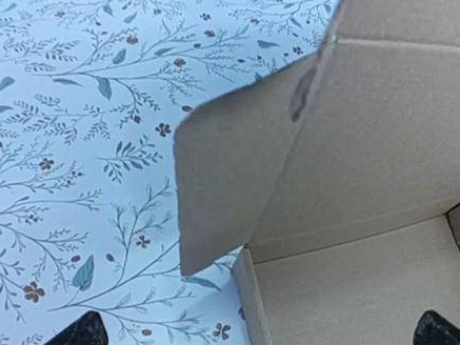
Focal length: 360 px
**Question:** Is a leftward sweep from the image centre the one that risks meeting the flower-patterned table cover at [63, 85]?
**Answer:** yes

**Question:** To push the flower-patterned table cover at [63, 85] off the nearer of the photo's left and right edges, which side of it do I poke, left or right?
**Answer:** right

